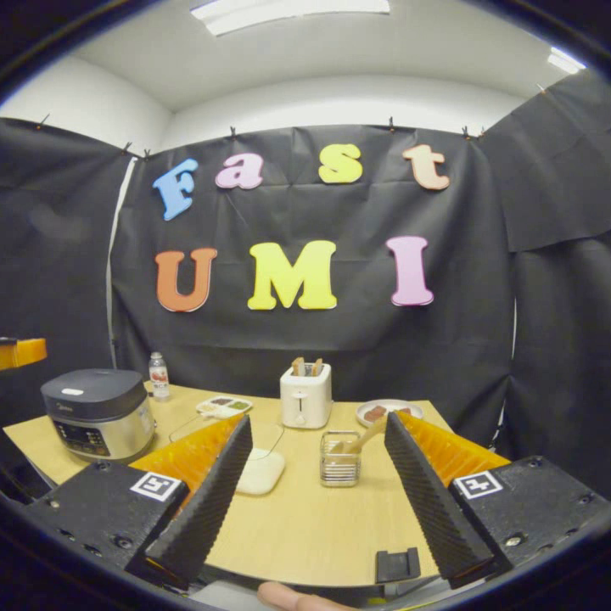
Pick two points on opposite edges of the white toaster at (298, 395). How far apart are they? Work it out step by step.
Actual size: about 14.0 cm
Opposite edges: (280, 395), (331, 395)
Apparent size = 331 - 280 = 51 px
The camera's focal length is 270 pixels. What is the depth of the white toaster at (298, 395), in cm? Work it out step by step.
Depth = focal length * actual size / apparent size = 270 * 14.0 / 51 = 74.1 cm
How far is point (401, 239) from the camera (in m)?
1.004
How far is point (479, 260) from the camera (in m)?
0.947
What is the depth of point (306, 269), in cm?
106.1
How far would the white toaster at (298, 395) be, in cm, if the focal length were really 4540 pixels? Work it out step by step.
Depth = focal length * actual size / apparent size = 4540 * 14.0 / 51 = 1246.3 cm
